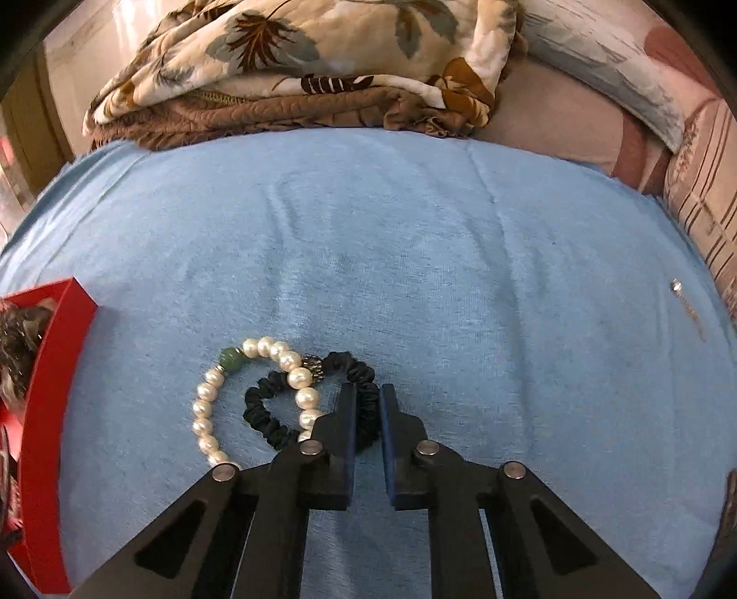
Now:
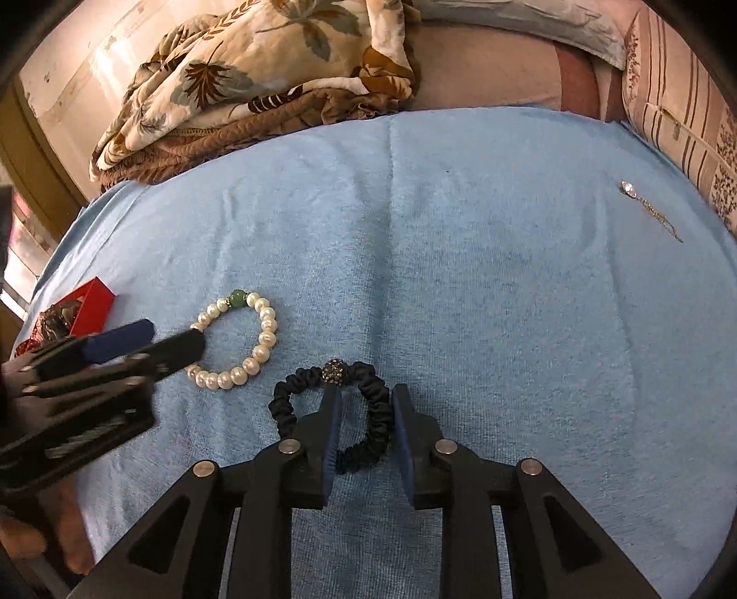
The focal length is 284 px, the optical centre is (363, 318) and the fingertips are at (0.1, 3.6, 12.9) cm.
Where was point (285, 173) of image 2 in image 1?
[361, 183]
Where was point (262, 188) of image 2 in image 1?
[332, 197]
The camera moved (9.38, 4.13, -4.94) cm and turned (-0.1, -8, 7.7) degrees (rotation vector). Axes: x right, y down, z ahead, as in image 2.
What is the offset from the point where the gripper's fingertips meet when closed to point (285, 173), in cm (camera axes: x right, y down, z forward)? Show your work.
Same point in image 1: (361, 183)
Lens distortion: too large to triangulate
Estimated depth ≈ 25.8 cm
Right of the camera ≈ -8.1 cm
Down from the camera ≈ -15.0 cm
Offset = (right, down, depth) - fingertips = (-8.1, -15.0, 25.8) - (0.1, 3.6, 12.9) = (-8.2, -18.6, 12.9) cm
Between the fingers? no
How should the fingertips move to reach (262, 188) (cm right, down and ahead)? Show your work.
Same point in image 1: (332, 197)
Lens distortion: too large to triangulate
Estimated depth ≈ 25.1 cm
Right of the camera ≈ -10.2 cm
Down from the camera ≈ -13.1 cm
Offset = (right, down, depth) - fingertips = (-10.2, -13.1, 25.1) - (0.1, 3.6, 12.9) = (-10.3, -16.7, 12.2) cm
Between the fingers? no
